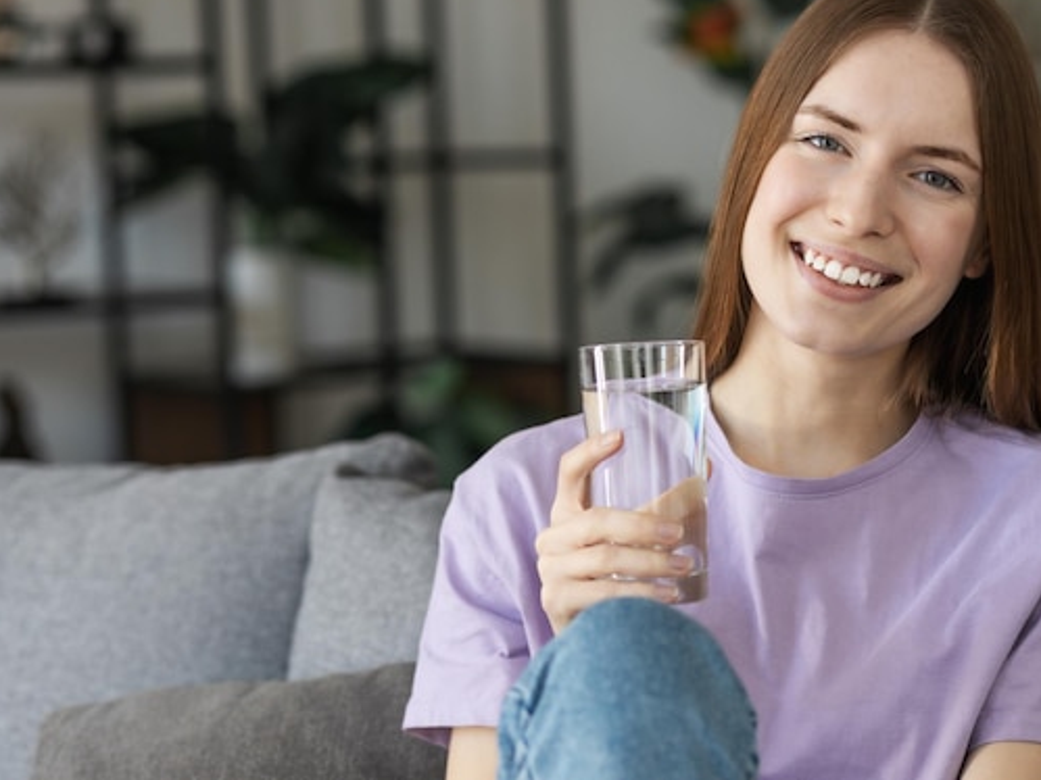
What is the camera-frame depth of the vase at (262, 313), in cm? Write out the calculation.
Edges: (262, 248), (263, 382)
Actual size across the line of sight: about 29.4 cm
Size in the image = sqrt((263 - 262)^2 + (382 - 248)^2) = 134 px
Focal length: about 2030 px
Depth = focal length * actual size / size in the image = 2030 * 29.4 / 134 = 445.4 cm
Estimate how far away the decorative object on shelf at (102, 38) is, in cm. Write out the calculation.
Edges: (64, 41), (132, 41)
Actual size across the line of sight: about 14.2 cm
Size in the image = 132 - 64 = 68 px
Depth = focal length * actual size / size in the image = 2030 * 14.2 / 68 = 423.9 cm
